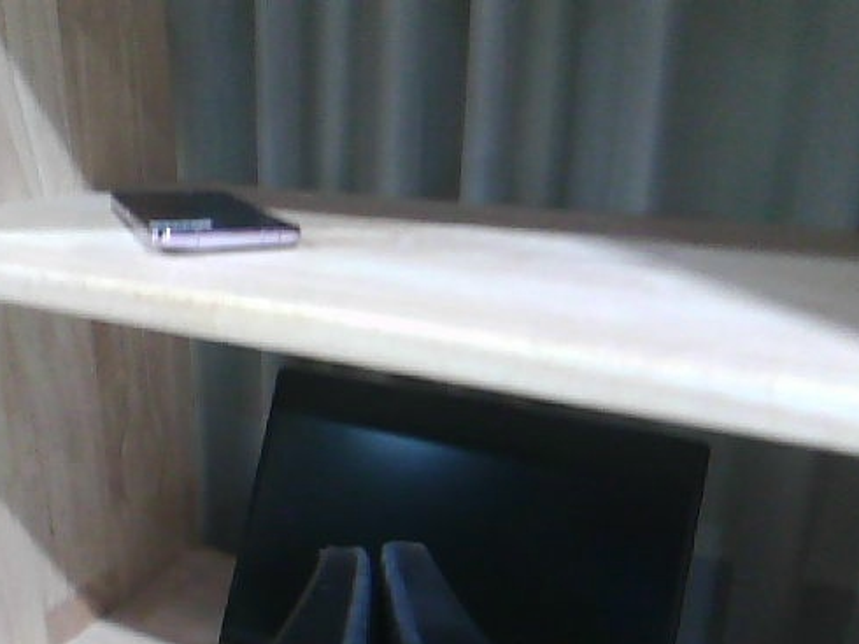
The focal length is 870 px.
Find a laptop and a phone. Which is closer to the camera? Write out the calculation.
Laptop: pixel (560, 509), depth ≈ 54.8 cm
Phone: pixel (170, 220), depth ≈ 44.2 cm
Comparison: 44.2 < 54.8
Closer: phone
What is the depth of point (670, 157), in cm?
57.6
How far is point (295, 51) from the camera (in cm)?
67.4
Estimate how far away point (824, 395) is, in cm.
25.8
